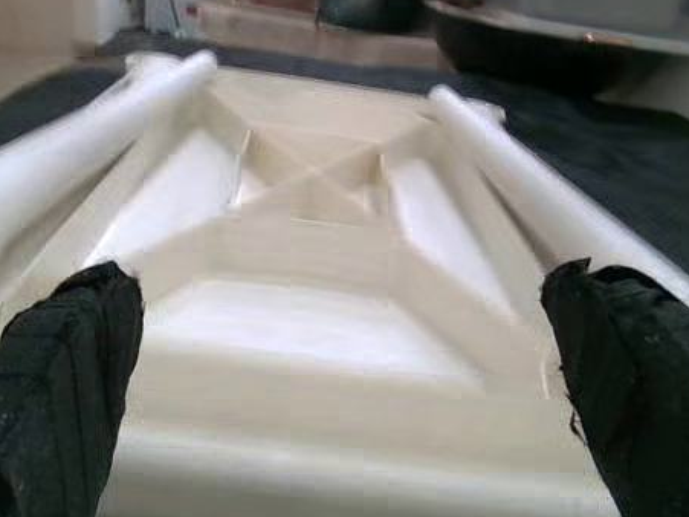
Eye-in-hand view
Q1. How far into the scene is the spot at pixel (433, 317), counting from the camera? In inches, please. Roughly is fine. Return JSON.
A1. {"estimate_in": 13}

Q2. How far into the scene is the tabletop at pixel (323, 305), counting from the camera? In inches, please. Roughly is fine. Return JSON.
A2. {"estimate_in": 13}

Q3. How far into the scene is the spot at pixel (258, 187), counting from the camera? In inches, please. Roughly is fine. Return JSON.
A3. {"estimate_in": 17}

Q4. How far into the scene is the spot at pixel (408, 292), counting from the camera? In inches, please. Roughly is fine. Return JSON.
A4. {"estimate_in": 14}

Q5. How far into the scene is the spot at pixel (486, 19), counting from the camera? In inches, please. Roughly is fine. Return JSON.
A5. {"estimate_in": 36}

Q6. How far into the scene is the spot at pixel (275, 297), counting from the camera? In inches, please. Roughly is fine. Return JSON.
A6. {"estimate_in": 13}

